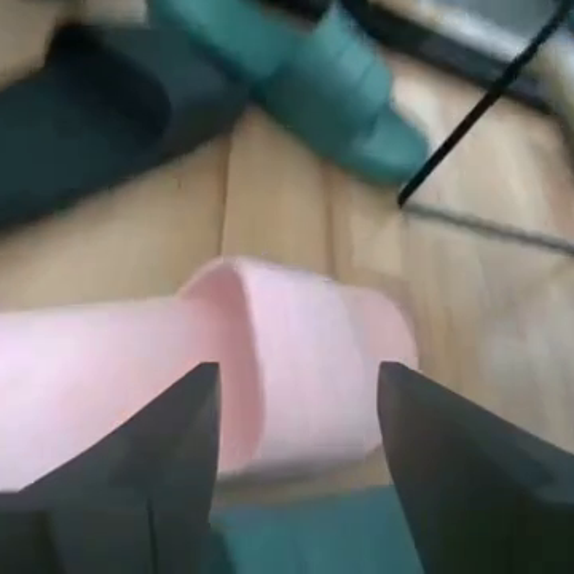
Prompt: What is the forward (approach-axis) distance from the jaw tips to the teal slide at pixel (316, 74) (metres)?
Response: around 0.303 m

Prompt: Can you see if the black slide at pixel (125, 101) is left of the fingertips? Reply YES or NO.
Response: YES

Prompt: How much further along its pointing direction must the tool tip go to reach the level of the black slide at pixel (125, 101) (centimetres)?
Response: around 22.3 cm

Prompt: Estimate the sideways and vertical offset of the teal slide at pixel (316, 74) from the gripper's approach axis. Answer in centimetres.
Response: right: 3.0 cm, up: 7.1 cm

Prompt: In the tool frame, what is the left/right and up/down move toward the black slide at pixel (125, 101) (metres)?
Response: left: 0.088 m, up: 0.053 m

